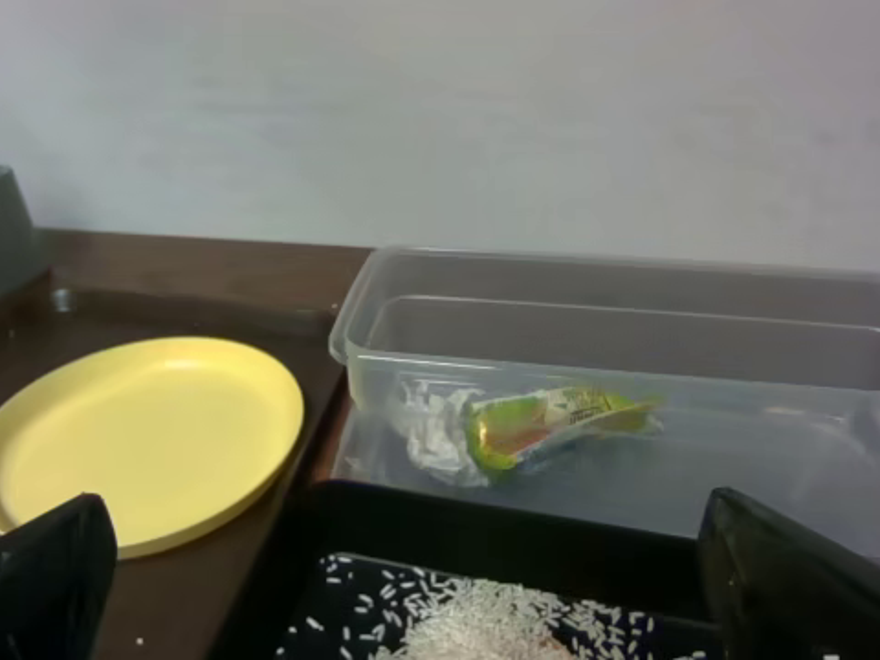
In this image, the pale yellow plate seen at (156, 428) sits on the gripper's left.
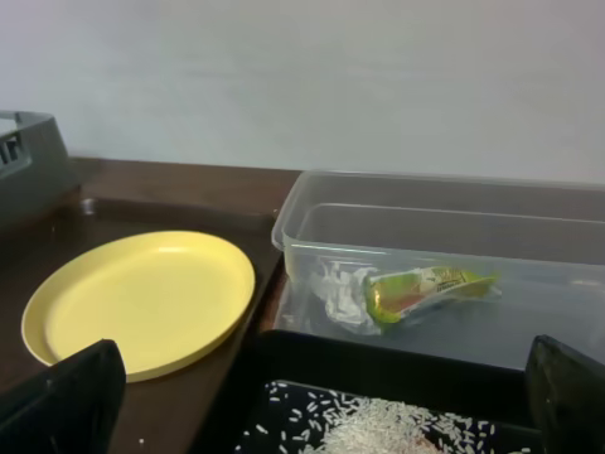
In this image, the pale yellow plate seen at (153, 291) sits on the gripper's left.
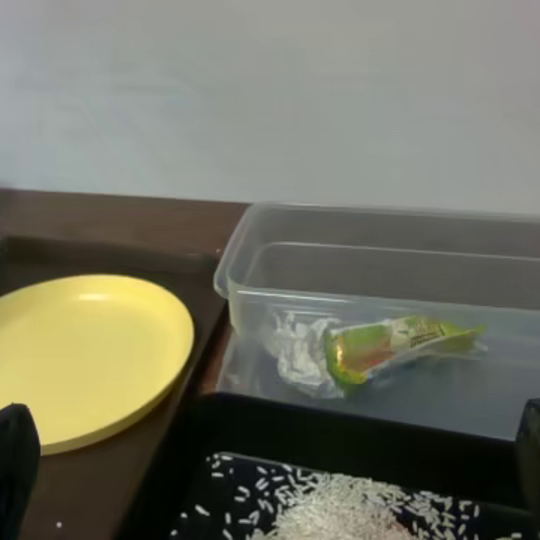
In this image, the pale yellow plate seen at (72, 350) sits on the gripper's left.
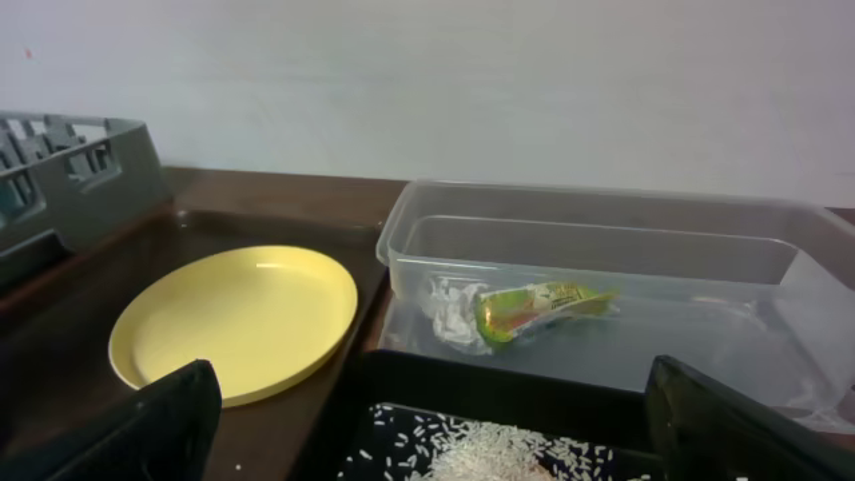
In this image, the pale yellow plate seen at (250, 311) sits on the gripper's left.
